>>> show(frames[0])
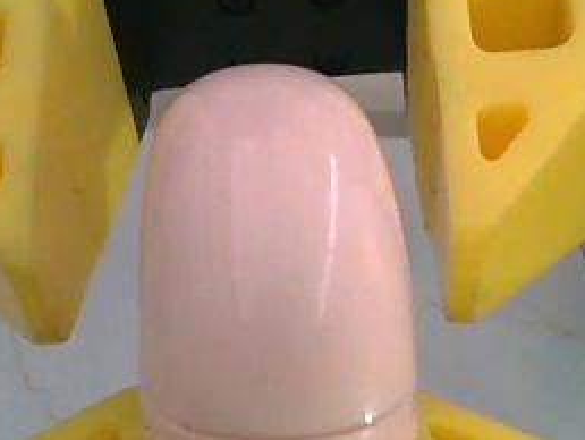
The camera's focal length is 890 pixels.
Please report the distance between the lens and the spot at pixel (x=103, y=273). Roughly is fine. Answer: 20 inches
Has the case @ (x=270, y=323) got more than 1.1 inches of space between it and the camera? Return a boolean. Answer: true
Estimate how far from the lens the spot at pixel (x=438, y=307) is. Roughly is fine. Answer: 19 inches
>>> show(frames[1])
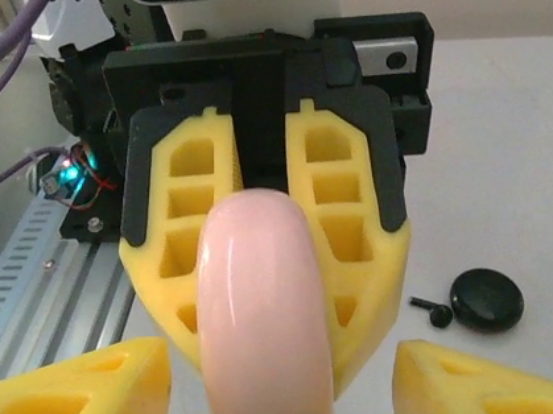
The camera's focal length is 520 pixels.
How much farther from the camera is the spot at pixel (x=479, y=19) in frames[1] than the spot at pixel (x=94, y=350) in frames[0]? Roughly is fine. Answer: 10 inches
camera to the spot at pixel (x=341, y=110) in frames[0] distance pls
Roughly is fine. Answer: 3 inches
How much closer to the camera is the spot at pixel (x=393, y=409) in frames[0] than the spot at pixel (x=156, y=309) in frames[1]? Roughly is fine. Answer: 2 inches
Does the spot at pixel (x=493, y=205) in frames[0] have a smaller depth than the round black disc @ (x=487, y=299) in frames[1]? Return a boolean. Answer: true
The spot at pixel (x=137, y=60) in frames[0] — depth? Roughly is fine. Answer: 6 inches
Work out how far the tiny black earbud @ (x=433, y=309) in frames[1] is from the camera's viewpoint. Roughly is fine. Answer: 15 inches
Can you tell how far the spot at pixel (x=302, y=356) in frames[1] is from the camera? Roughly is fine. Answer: 3 inches
